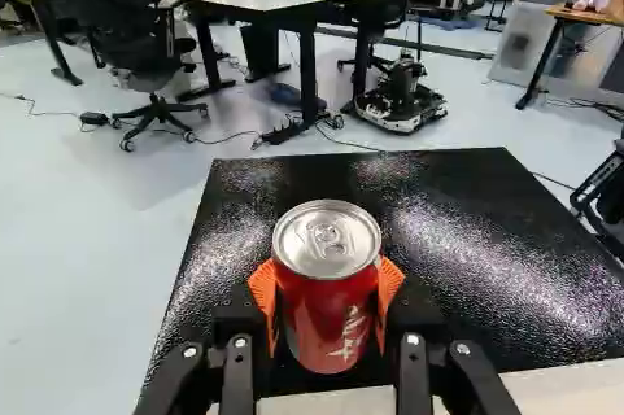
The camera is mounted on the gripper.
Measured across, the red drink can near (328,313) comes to 5 centimetres.
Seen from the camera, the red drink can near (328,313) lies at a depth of 16 centimetres.
